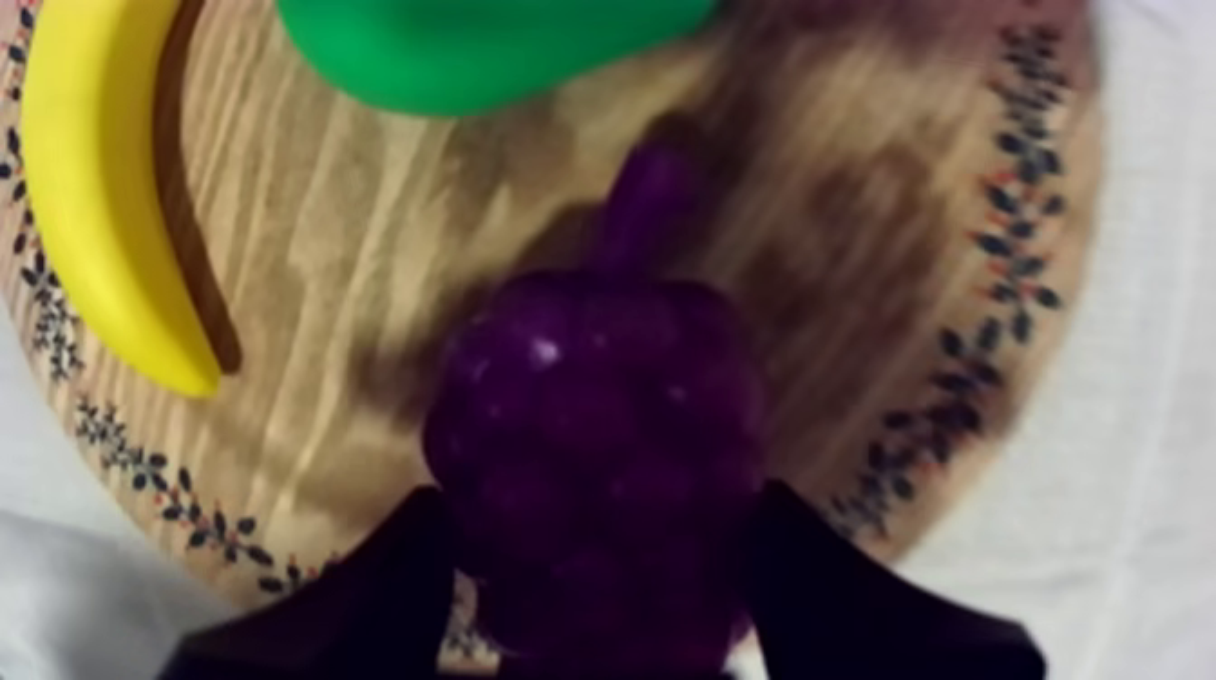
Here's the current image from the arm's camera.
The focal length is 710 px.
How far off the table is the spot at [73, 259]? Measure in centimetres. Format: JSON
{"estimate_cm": 3.2}
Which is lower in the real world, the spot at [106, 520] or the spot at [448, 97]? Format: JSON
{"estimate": "spot at [106, 520]"}
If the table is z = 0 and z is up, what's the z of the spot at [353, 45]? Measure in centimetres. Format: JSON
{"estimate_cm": 4.2}
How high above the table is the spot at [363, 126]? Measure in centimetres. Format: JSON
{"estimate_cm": 0.0}
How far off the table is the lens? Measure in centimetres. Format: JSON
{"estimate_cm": 15.4}
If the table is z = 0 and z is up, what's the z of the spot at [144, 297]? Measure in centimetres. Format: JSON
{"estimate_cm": 2.4}
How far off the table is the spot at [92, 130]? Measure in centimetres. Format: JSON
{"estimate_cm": 2.9}
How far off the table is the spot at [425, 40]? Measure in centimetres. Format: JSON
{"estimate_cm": 4.2}
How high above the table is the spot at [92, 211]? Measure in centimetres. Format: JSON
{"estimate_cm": 3.1}
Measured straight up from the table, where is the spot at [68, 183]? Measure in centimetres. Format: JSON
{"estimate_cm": 3.3}
